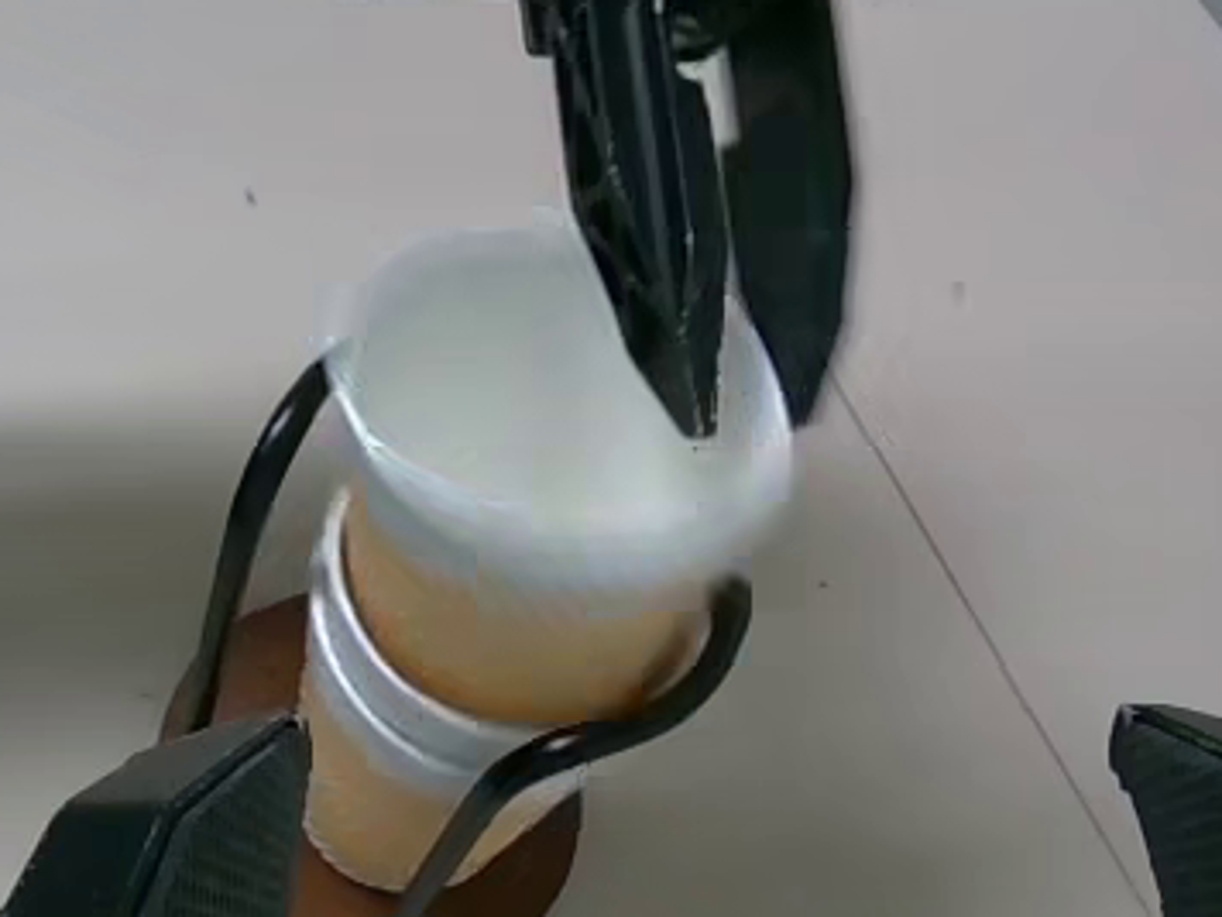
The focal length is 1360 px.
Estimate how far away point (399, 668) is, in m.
0.223
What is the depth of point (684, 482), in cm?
19.9
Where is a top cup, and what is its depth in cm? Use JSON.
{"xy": [537, 540], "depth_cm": 19.0}
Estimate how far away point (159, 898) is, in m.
0.072
